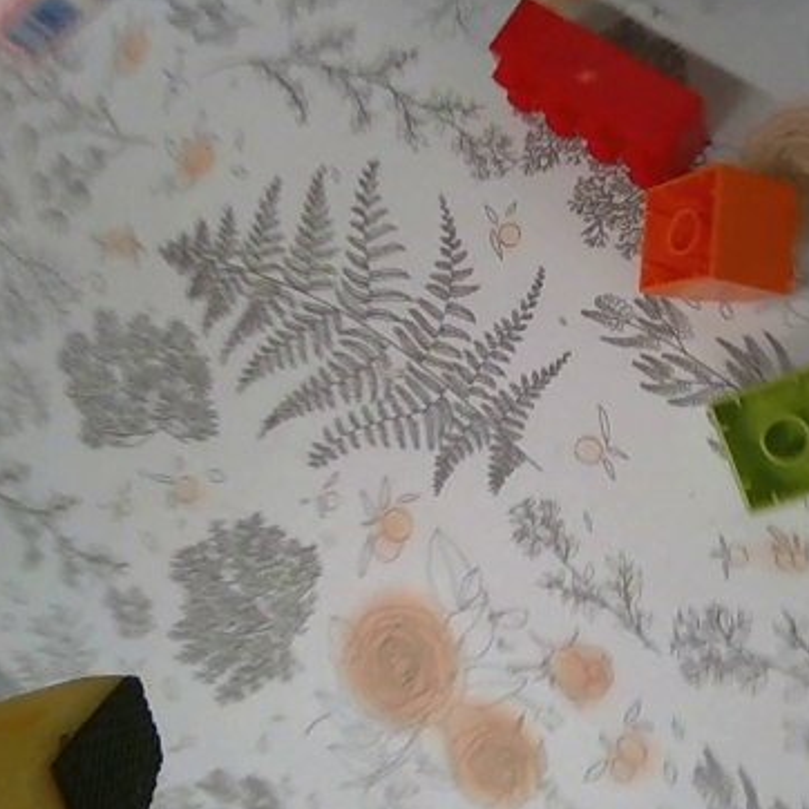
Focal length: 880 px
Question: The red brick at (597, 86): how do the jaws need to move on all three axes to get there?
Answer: right 3.3 cm; up 4.3 cm; forward 18.7 cm

